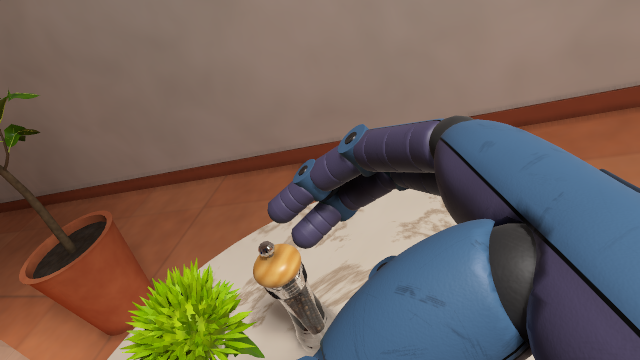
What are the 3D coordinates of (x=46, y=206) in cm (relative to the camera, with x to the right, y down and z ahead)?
(-214.1, 20.7, 356.5)

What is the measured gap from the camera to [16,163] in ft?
11.007

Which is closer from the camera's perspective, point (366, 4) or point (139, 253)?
point (366, 4)

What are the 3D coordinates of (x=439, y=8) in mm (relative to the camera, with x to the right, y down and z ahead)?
(462, -664, 1762)

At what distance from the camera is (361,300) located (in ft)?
0.309

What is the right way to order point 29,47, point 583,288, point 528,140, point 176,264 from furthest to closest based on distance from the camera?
1. point 29,47
2. point 176,264
3. point 528,140
4. point 583,288

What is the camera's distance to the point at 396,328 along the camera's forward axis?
0.281 feet

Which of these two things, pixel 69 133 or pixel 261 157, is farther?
pixel 69 133

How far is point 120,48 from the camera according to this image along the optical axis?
7.765 ft

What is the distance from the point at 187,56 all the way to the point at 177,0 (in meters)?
0.277

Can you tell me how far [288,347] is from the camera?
1.801ft

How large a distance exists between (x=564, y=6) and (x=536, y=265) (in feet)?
6.145

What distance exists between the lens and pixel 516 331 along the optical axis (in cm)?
8.0

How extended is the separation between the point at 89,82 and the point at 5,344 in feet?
4.670

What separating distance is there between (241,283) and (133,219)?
230.8 cm

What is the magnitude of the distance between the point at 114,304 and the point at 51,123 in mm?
1671

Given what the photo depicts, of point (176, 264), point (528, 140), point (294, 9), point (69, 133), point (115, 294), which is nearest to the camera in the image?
point (528, 140)

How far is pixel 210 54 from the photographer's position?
7.285 feet

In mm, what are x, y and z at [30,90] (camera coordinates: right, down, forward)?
(-1774, -549, 2791)

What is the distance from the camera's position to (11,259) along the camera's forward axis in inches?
118.46

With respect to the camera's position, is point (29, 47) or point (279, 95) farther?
point (29, 47)

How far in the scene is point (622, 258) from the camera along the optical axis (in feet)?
0.222

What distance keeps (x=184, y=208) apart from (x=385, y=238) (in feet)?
7.060
